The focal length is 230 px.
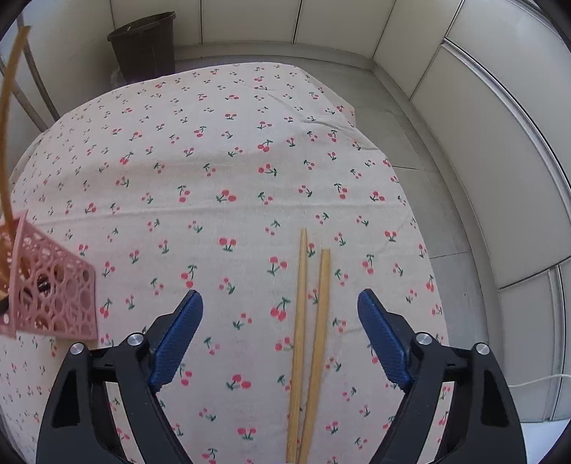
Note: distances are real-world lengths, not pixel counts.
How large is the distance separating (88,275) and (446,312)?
0.681 metres

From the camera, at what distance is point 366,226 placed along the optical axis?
0.678ft

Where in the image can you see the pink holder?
(55, 288)

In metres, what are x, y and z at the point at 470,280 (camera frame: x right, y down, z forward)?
(0.549, 0.143, 0.500)

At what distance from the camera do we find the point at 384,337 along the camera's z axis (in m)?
0.076

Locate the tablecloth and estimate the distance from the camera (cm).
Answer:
(208, 177), 20.1 cm

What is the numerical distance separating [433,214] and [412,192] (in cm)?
9.1

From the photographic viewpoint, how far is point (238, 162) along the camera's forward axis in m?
0.208

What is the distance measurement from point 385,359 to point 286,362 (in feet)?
0.322

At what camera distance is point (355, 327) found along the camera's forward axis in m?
0.166

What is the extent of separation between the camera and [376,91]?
2.716ft

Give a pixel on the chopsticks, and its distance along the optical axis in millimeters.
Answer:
(299,347), 153 millimeters

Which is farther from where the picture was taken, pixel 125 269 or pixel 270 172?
pixel 270 172

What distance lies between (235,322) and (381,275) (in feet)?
0.424

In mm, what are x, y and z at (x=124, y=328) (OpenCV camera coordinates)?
(-128, 77, 138)

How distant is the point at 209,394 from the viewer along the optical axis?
13.0 cm

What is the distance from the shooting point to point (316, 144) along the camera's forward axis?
0.236m

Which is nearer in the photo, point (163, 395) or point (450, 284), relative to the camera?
point (163, 395)

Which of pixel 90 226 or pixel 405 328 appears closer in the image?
pixel 405 328

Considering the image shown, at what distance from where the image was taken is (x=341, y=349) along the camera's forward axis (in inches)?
6.20
